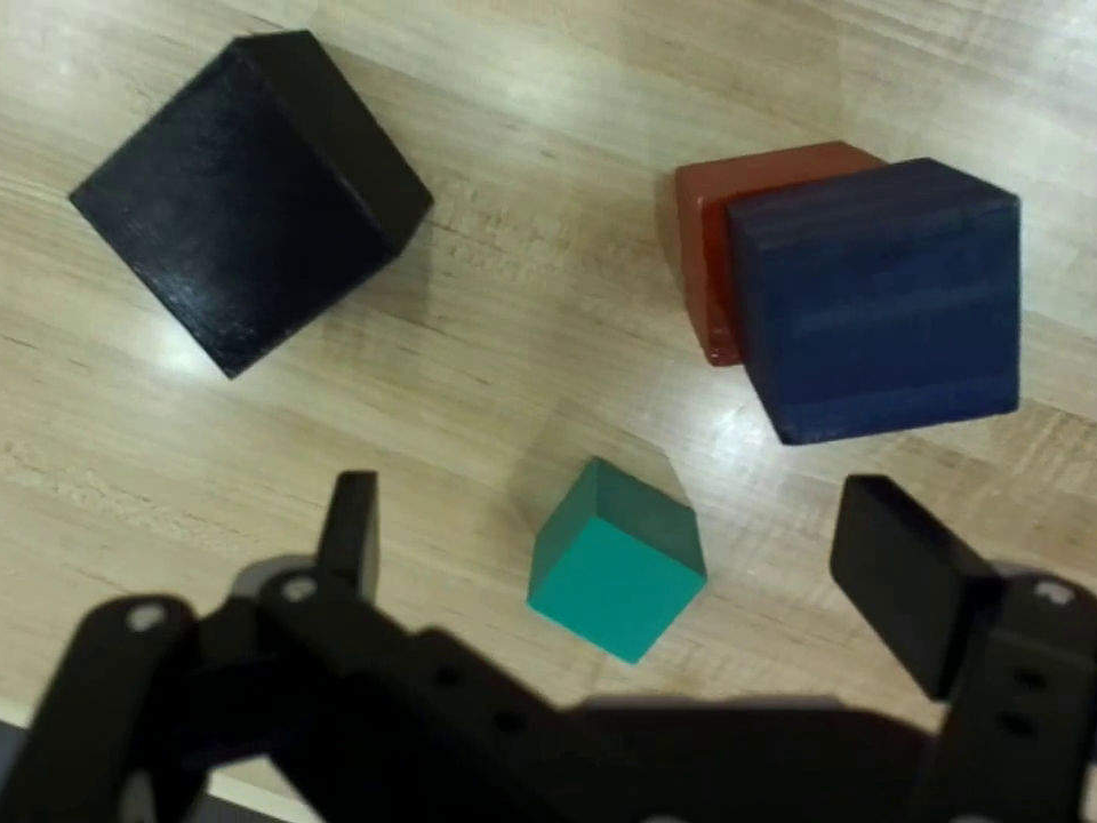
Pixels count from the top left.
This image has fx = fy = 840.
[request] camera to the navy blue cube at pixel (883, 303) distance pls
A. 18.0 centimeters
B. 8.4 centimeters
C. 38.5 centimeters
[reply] A. 18.0 centimeters
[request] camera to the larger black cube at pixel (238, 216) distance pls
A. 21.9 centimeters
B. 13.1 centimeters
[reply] A. 21.9 centimeters
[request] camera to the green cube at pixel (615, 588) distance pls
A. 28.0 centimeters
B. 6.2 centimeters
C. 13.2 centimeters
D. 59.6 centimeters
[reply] A. 28.0 centimeters
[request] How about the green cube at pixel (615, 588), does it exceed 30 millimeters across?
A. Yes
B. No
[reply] A. Yes
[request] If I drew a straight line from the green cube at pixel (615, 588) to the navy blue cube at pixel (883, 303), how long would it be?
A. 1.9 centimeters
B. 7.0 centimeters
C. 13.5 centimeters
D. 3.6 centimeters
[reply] C. 13.5 centimeters
